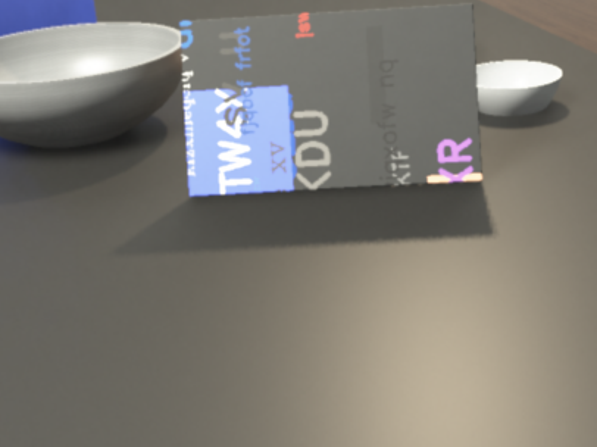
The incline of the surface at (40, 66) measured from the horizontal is 62 deg.
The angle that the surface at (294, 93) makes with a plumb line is 20 deg.
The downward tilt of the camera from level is 23 deg.
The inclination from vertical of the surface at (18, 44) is 4 deg.
